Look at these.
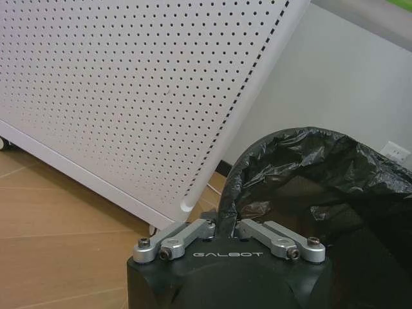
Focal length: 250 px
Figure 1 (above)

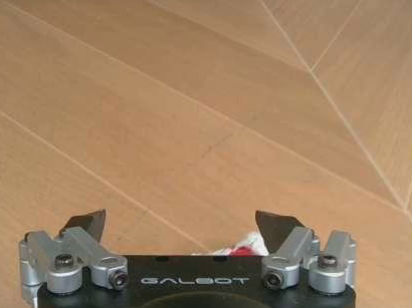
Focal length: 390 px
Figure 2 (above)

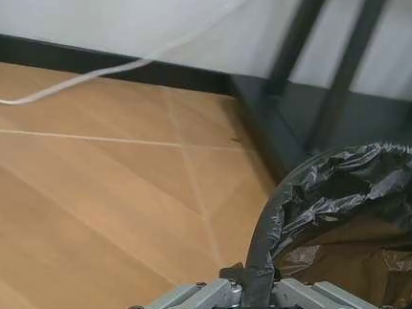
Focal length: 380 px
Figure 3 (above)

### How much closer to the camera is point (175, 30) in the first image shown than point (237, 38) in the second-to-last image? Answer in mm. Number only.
91

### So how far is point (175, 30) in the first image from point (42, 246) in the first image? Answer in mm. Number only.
475

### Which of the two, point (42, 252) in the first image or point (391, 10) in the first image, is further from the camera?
point (391, 10) in the first image

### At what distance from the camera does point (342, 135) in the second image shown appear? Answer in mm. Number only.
430

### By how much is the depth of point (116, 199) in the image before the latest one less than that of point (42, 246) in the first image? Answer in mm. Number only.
164

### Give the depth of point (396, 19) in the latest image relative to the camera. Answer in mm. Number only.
991

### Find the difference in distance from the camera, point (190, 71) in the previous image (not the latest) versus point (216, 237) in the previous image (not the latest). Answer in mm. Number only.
130

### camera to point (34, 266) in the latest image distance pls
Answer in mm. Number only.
493

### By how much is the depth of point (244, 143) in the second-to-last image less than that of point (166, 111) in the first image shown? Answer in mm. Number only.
82

